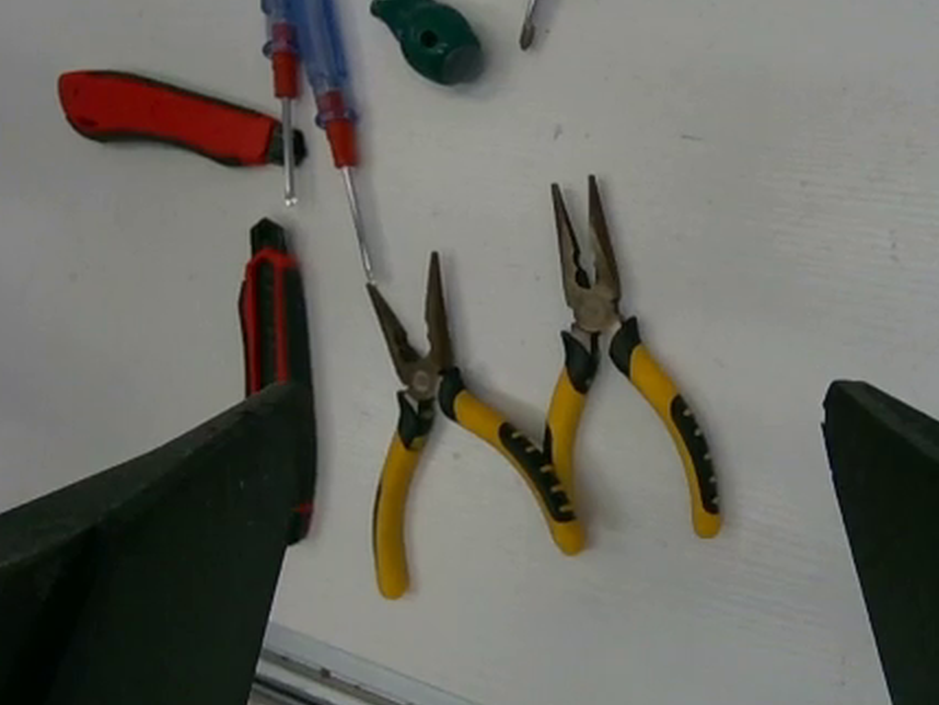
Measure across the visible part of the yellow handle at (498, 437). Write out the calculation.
Physical size: about 9.6 cm
Edges: (444, 372), (583, 538)
Size in the image = sqrt((583 - 444)^2 + (538 - 372)^2) = 217 px
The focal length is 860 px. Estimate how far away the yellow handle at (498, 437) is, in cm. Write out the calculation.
Distance from the camera = focal length * physical size / size in the image = 860 * 9.6 / 217 = 38.0 cm
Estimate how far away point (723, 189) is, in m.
0.37
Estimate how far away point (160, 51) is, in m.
0.48
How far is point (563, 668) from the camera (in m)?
0.38
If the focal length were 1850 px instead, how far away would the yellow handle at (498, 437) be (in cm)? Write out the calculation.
Distance from the camera = focal length * physical size / size in the image = 1850 * 9.6 / 217 = 81.8 cm
